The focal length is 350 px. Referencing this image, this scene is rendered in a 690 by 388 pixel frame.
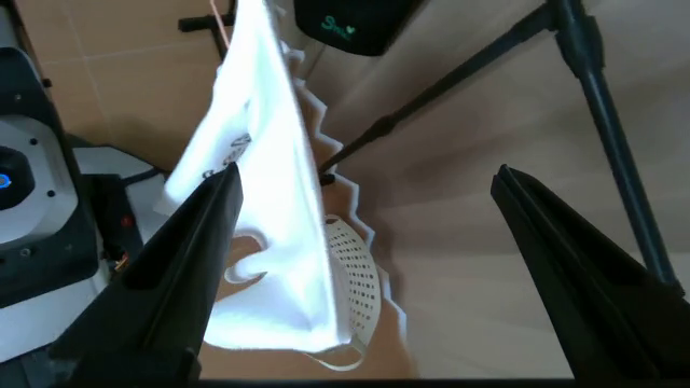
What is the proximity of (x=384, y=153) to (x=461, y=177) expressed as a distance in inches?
12.13

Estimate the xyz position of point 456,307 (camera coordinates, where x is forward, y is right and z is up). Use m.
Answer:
(1.088, 0.364, -0.359)

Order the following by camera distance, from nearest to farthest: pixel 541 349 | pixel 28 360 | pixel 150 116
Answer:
pixel 28 360 → pixel 541 349 → pixel 150 116

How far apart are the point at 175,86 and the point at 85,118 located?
0.970 feet

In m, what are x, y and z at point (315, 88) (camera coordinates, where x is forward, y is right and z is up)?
(1.391, -0.105, 0.423)

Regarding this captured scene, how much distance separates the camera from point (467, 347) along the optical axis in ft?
3.65

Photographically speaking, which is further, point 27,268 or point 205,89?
point 205,89

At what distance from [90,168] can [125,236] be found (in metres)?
0.20

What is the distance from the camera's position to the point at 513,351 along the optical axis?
0.93m

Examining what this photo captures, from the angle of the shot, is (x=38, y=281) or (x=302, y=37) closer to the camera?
(x=38, y=281)

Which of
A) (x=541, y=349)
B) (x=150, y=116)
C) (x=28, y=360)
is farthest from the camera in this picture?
(x=150, y=116)

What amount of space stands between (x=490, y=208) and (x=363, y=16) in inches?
24.15

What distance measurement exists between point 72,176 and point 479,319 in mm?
1026

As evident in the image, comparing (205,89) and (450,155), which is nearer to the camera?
(450,155)

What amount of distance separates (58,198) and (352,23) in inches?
34.36

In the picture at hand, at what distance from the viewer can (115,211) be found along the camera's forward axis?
91.8cm

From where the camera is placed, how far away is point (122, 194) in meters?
0.92

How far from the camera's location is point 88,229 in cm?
38.9

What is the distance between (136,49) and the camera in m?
1.17

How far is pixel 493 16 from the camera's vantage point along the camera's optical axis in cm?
63.7

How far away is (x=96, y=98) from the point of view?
3.656 ft

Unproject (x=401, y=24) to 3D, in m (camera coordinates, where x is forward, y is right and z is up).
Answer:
(0.888, 0.155, 0.439)

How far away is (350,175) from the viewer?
1371mm
